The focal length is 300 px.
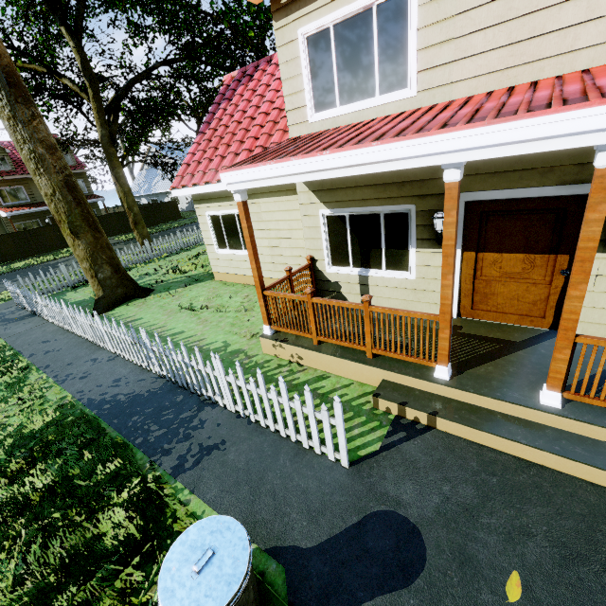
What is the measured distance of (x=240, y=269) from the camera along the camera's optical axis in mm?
10125

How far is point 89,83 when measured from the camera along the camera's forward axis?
1548 centimetres

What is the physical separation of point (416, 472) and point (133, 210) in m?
19.9

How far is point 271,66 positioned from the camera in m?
9.17

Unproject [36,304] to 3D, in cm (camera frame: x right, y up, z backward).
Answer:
(-904, -5, -1027)

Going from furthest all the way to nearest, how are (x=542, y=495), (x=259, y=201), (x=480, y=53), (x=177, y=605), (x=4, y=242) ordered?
1. (x=4, y=242)
2. (x=259, y=201)
3. (x=480, y=53)
4. (x=542, y=495)
5. (x=177, y=605)

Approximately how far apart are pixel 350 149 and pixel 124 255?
1546cm

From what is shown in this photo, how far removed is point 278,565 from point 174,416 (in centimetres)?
293

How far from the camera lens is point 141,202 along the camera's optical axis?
4569cm

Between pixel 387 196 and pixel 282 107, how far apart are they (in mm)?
4640

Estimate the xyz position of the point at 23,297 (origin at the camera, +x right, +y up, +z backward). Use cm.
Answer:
(-1019, 19, -1103)

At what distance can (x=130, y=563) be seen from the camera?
3107 millimetres

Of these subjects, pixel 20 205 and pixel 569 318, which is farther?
pixel 20 205

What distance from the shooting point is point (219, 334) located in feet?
24.1

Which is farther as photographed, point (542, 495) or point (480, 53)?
point (480, 53)

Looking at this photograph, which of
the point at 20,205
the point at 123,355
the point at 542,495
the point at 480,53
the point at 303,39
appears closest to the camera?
the point at 542,495

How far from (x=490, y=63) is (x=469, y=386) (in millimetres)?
4298

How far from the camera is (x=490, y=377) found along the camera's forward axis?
414 cm

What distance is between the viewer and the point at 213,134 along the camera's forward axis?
9.55 m

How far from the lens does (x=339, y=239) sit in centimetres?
649

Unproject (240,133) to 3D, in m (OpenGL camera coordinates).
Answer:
(-1.78, 4.80, -8.55)

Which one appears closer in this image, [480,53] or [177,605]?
[177,605]

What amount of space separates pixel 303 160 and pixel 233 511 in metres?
4.34
